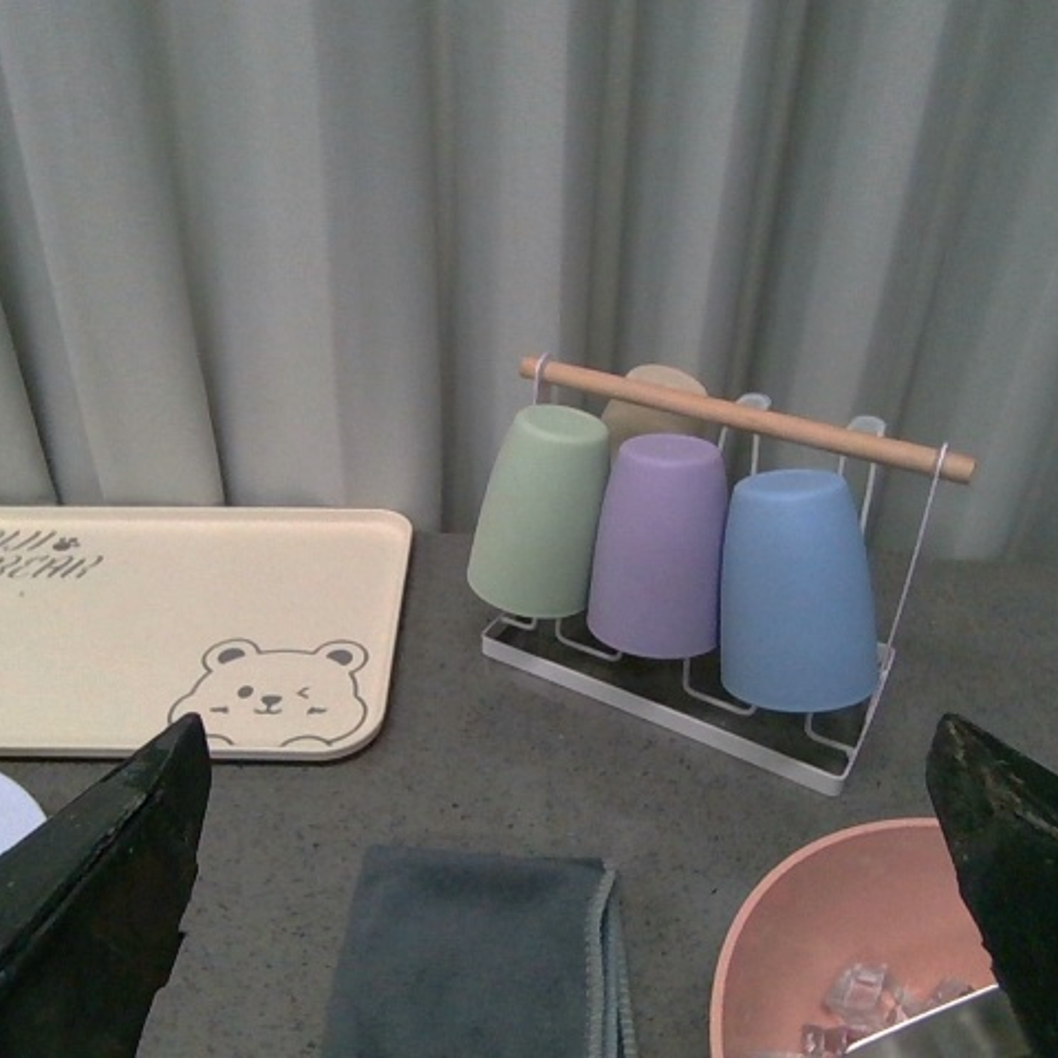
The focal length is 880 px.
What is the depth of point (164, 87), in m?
0.563
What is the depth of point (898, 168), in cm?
56.3
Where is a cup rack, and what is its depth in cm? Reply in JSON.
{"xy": [677, 717], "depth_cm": 50.0}
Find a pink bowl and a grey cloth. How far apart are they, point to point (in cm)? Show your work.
Pink bowl: at (832, 946), depth: about 32.1 cm
Grey cloth: at (472, 951), depth: about 37.5 cm
Gap across the image: about 13.6 cm
Depth gap = 37.5 - 32.1 = 5.4 cm
Distance = sqrt(gap across the image^2 + depth gap^2) = sqrt(13.6^2 + 5.4^2) = 14.6 cm
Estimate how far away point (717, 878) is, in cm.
41.8
